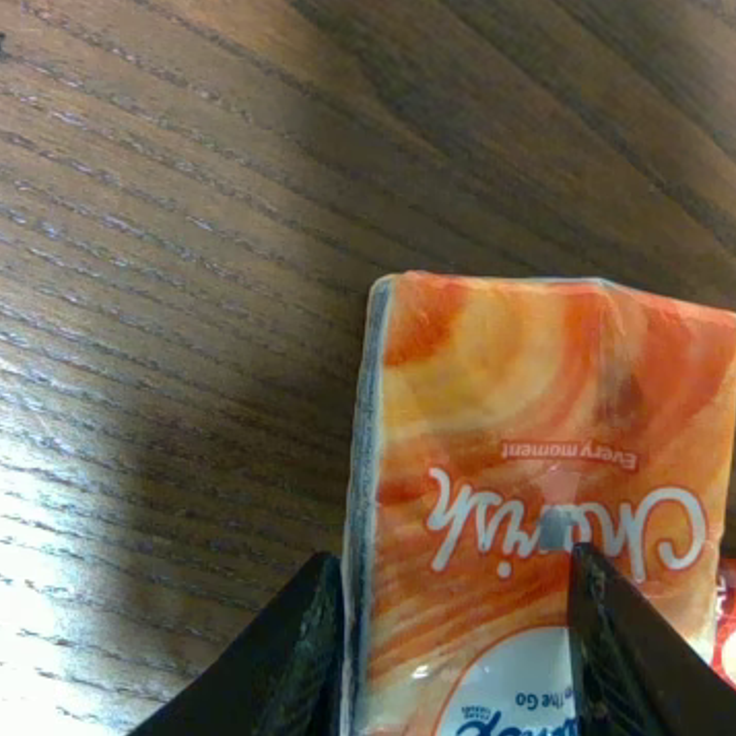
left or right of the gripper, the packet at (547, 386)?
Right

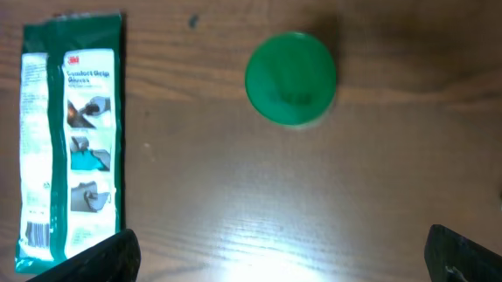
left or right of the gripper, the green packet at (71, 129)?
Left

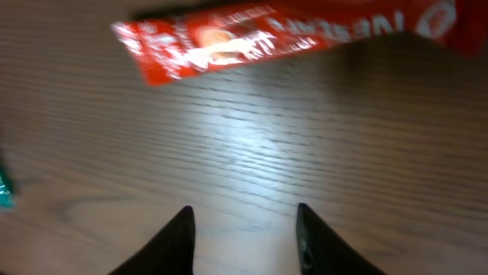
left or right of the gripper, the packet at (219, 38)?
Left

